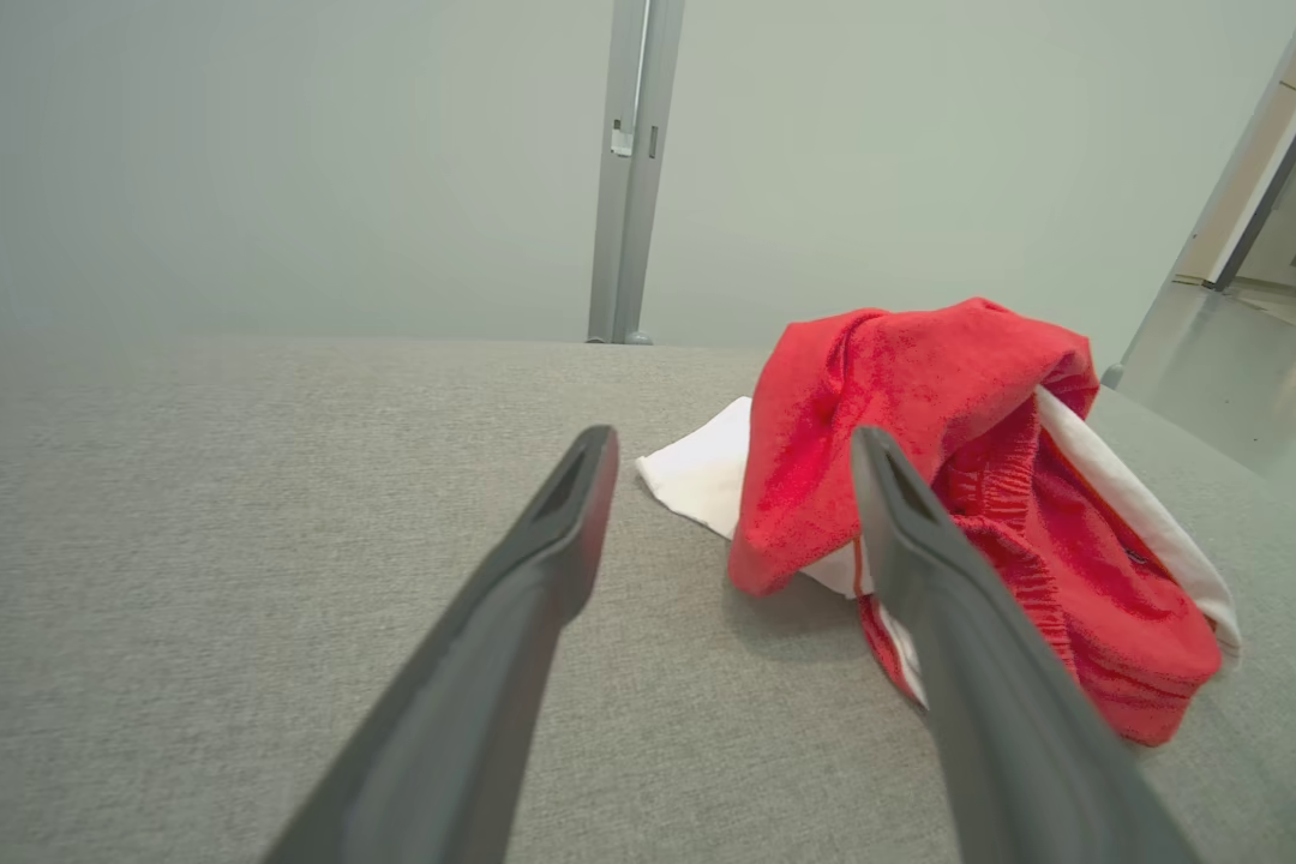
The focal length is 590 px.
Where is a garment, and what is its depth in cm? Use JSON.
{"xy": [964, 376], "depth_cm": 21.8}
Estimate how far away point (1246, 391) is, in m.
2.232
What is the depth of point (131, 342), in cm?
33.8
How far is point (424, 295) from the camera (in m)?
0.678
